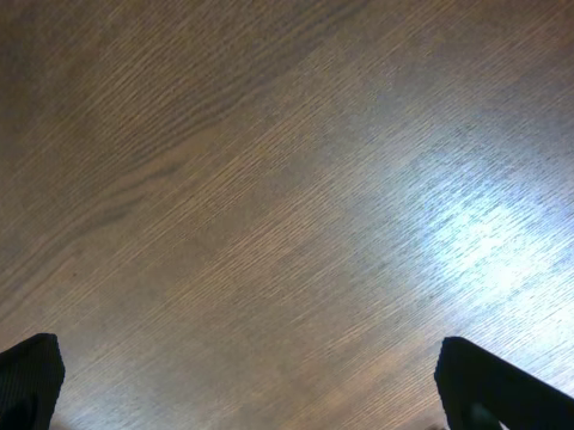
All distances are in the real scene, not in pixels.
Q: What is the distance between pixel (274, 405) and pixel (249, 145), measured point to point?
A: approx 9 inches
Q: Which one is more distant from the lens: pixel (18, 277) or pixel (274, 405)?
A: Pixel (274, 405), by depth.
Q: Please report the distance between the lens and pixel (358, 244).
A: 12 inches from the camera.
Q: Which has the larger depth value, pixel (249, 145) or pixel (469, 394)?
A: It's pixel (249, 145).
